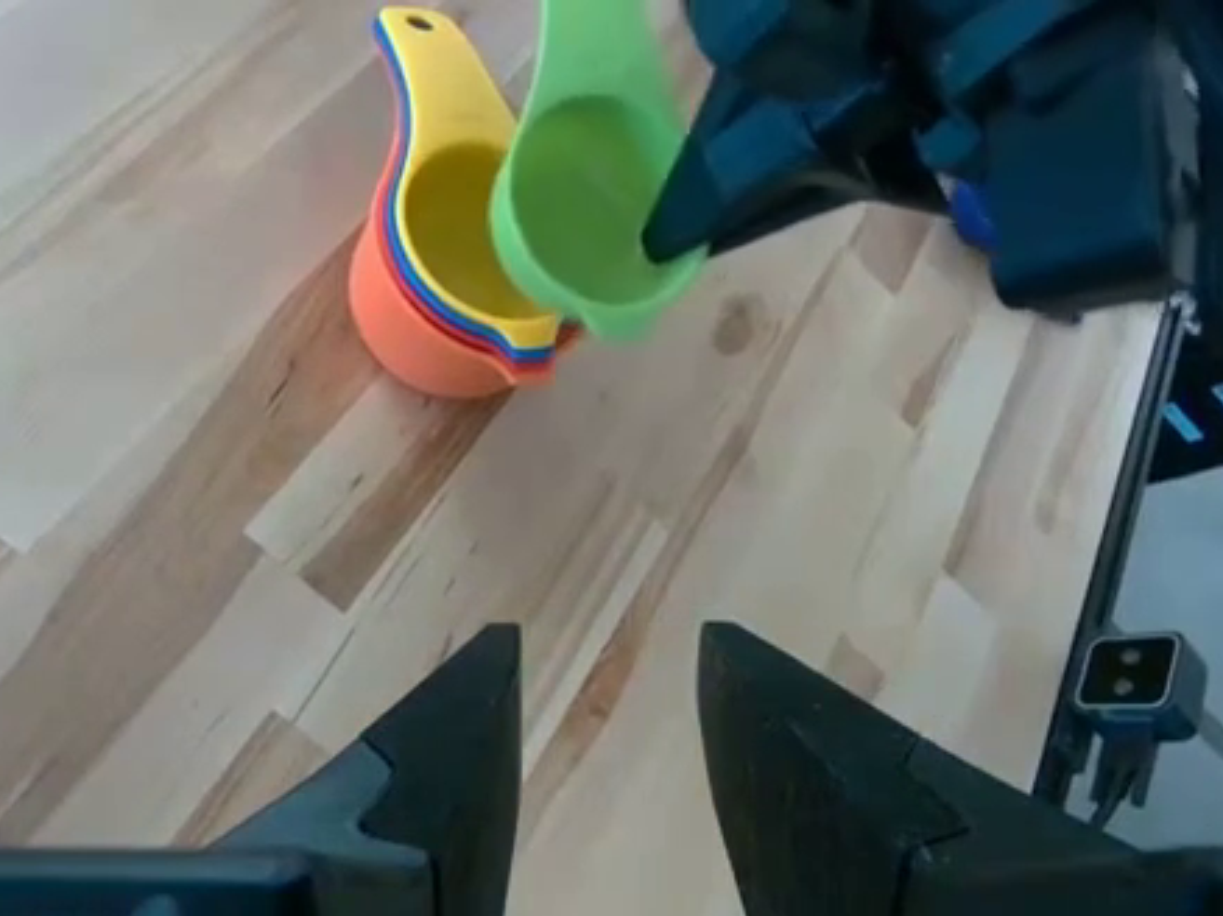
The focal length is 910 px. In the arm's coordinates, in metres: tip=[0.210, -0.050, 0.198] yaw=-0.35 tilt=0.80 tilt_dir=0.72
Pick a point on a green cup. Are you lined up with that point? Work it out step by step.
Green cup: at (584, 191)
Spot straight below the gripper: (276, 763)
Error right in the picture ≈ 0.056 m
Error up in the picture ≈ 0.164 m
Picture right, in the arm's axes = (cos(yaw), sin(yaw)) = (cos(-0.35), sin(-0.35)) = (0.939, -0.343)
Picture up, in the arm's axes = (-sin(yaw), cos(yaw)) = (0.343, 0.939)
Move = error right × picture right + error up × picture up = 0.056 × (0.939, -0.343) + 0.164 × (0.343, 0.939) = (0.109, 0.135) m
Goal = tip + move = (0.210, -0.050) + (0.109, 0.135) = (0.319, 0.085) m
Distance to move = √(0.109² + 0.135²) = 0.174 m
Lined up (within 0.02 m)? 0.174 ≥ 0.02, so no
